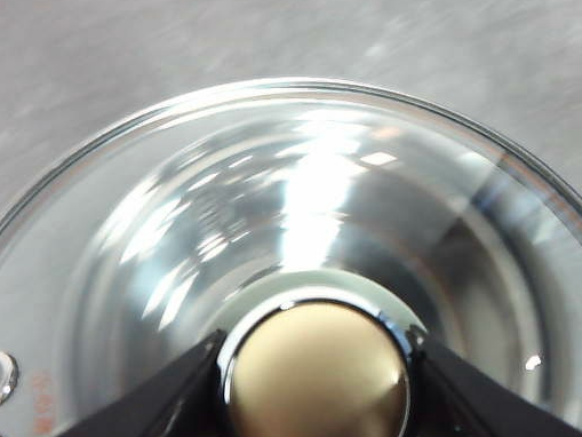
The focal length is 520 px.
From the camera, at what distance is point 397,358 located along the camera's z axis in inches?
4.15

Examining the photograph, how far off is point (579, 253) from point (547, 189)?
27 mm

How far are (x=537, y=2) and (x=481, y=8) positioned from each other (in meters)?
0.067

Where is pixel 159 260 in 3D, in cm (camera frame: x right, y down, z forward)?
(-5.0, 1.6, 20.0)

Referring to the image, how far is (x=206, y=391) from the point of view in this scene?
0.106m

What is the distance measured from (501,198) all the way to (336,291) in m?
0.107

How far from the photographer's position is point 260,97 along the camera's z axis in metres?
0.196

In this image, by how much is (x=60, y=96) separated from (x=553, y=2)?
513mm

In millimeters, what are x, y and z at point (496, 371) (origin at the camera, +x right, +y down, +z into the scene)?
(78, 58, 193)

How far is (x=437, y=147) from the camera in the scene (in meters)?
0.192

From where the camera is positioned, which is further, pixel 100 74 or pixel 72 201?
pixel 100 74

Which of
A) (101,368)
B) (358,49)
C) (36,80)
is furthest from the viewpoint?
(358,49)

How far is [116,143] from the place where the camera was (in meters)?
0.195

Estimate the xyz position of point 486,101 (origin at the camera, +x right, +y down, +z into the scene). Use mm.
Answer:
(188, -113, 498)

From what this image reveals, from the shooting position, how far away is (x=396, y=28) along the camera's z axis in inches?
21.00

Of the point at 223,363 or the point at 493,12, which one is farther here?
the point at 493,12

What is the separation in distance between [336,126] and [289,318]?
106 mm

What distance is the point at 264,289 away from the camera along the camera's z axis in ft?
0.380

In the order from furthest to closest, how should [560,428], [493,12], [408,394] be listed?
[493,12] → [408,394] → [560,428]

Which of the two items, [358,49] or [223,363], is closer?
[223,363]

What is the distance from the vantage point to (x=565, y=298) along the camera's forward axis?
0.623 ft

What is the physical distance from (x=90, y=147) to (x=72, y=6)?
39.9 centimetres

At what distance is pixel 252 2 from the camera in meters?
0.537
